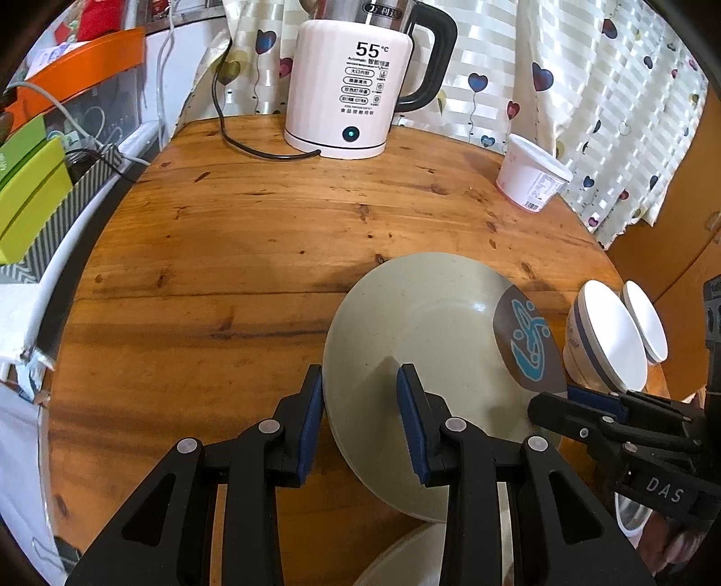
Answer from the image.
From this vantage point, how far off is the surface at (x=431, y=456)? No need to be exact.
About 67 millimeters
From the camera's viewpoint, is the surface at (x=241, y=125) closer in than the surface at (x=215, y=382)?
No
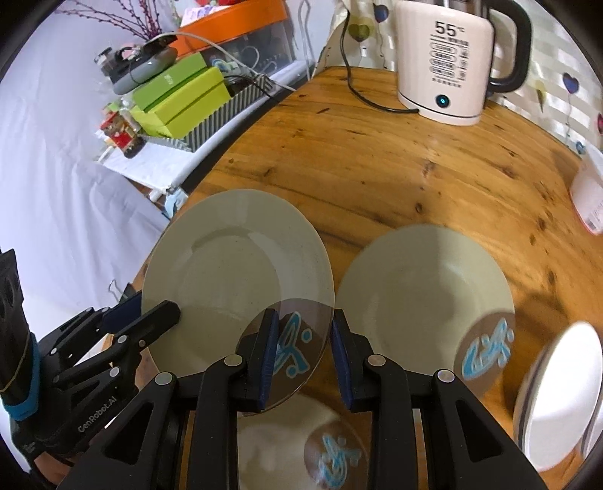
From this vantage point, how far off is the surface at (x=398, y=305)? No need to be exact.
About 159 millimeters
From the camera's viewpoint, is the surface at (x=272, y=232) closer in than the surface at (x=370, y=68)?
Yes
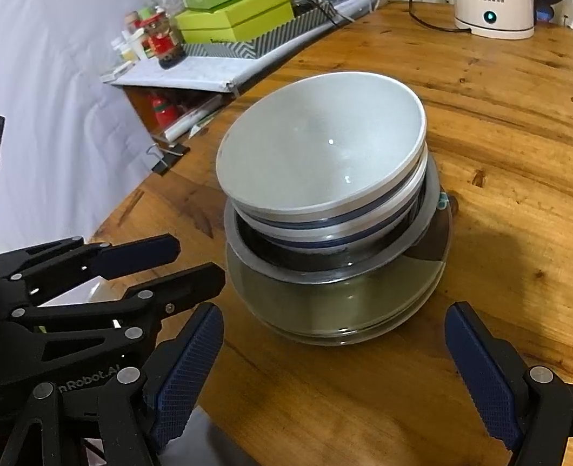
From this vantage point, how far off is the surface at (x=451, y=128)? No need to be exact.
About 273 millimeters
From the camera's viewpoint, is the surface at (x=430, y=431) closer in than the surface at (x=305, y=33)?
Yes
